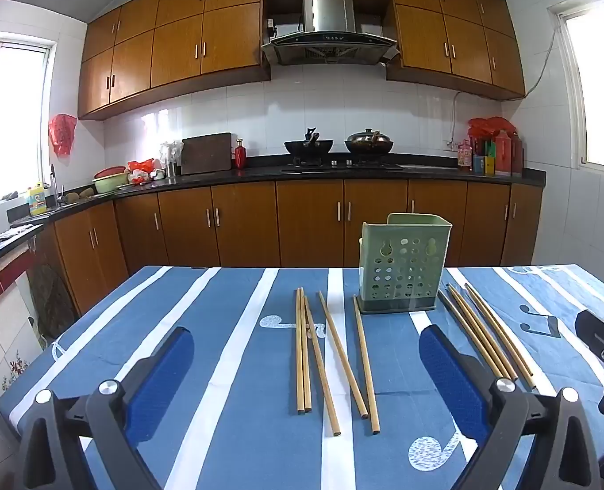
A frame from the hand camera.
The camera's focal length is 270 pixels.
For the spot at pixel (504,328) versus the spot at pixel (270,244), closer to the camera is the spot at pixel (504,328).
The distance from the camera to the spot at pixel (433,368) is 9 cm.
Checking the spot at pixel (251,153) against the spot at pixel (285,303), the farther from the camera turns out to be the spot at pixel (251,153).
